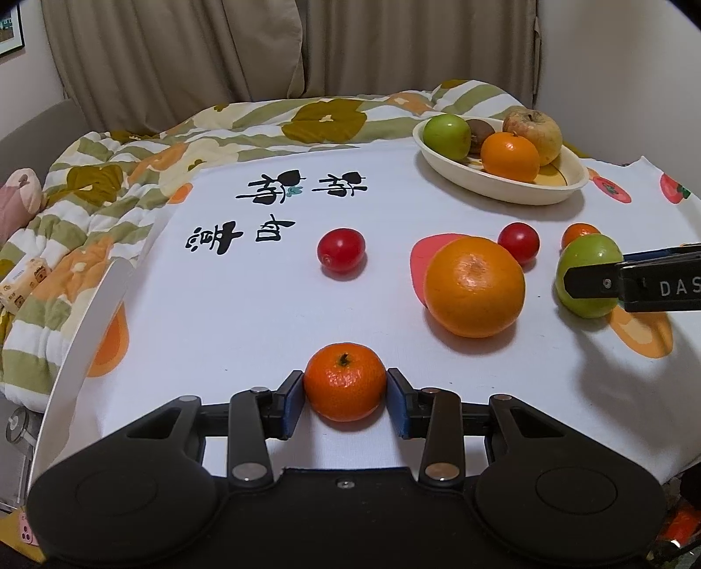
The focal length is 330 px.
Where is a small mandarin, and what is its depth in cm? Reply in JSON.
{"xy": [345, 381], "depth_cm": 13.2}
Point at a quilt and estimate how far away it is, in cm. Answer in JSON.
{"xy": [110, 184], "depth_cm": 77.1}
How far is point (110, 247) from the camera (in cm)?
62.0
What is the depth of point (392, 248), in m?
0.237
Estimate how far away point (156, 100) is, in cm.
107.9
